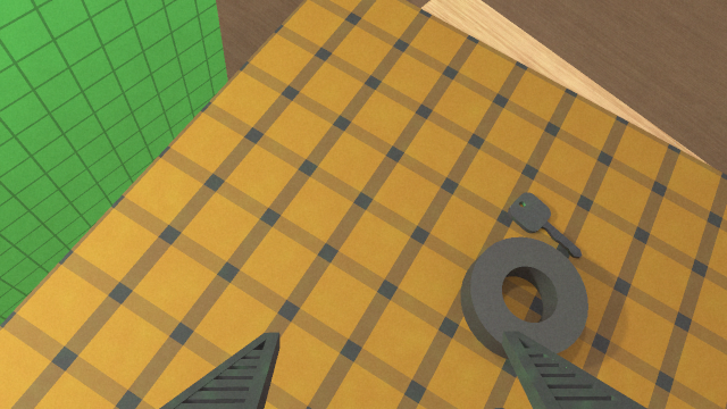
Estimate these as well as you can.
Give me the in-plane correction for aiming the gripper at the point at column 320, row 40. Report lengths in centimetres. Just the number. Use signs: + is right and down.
(-4, -10)
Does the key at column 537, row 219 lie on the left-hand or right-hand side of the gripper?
right
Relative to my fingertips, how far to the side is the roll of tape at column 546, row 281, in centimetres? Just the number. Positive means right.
10
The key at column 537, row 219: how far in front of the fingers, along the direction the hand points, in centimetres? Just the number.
17
